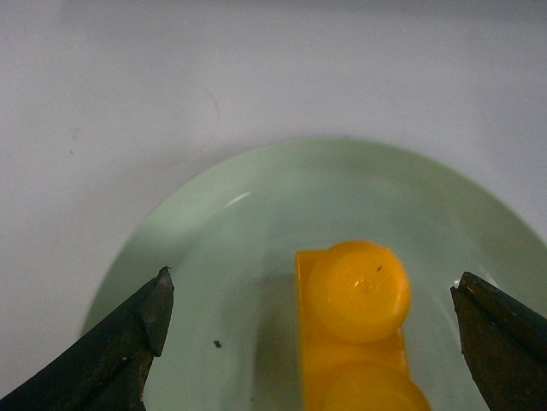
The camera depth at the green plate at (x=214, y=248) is 14.2 centimetres.
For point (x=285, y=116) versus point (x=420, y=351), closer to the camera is point (x=420, y=351).
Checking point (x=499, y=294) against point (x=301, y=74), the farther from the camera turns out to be point (x=301, y=74).
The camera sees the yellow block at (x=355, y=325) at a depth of 8.7 centimetres.
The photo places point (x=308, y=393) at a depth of 8.4 centimetres.
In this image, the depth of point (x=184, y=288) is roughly 13.5 centimetres.
